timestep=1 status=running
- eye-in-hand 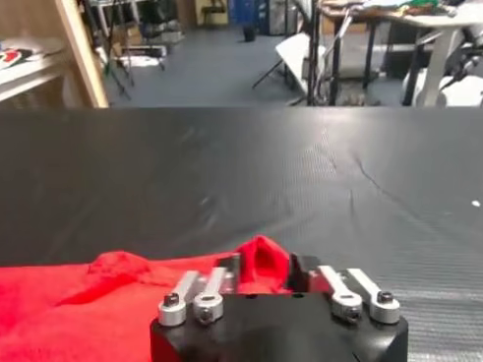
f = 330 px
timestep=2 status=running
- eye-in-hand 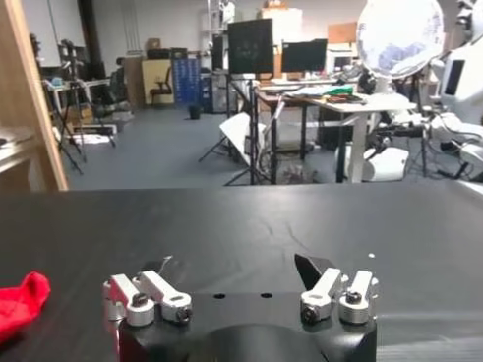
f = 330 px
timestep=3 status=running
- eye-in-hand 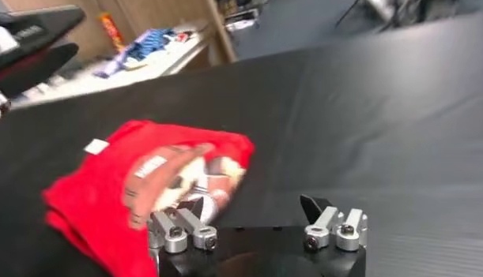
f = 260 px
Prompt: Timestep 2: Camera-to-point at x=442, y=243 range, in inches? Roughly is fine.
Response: 17

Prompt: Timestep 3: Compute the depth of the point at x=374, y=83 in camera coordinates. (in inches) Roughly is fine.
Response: 18

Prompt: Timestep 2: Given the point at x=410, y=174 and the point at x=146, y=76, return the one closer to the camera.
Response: point at x=410, y=174

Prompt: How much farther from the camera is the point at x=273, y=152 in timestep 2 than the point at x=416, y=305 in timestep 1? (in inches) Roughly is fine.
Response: 80

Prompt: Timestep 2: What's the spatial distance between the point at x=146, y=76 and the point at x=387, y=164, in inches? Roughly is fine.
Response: 210

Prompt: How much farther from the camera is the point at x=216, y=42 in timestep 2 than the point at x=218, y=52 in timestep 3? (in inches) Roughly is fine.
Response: 64

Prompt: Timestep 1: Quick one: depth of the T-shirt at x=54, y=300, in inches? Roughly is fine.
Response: 8

